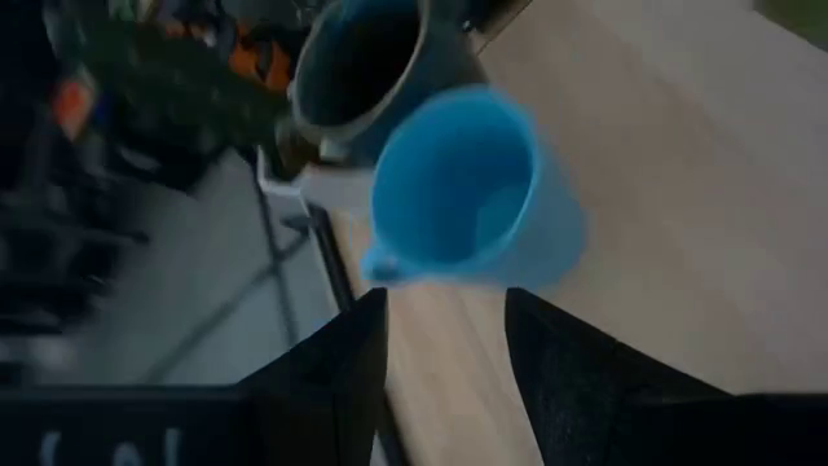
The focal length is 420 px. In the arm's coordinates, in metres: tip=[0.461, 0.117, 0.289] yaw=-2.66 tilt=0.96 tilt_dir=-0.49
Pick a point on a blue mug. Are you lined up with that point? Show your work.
Blue mug: at (479, 214)
Spot straight below the gripper: (617, 358)
Offset right in the image ≈ -0.062 m
Offset up in the image ≈ 0.092 m
Image right, in the arm's axes = (cos(yaw), sin(yaw)) = (cos(-2.66), sin(-2.66)) = (-0.886, -0.463)
Image up, in the arm's axes = (-sin(yaw), cos(yaw)) = (0.463, -0.886)
Move = offset right * image right + offset up * image up = -0.062 * (-0.886, -0.463) + 0.092 * (0.463, -0.886) = (0.098, -0.053) m
Goal = tip + move = (0.461, 0.117) + (0.098, -0.053) = (0.559, 0.064) m
Length of the move = sqrt(0.098^2 + (-0.053)^2) = 0.111 m
Lined up (within 0.02 m)? 0.111 >= 0.02, so no
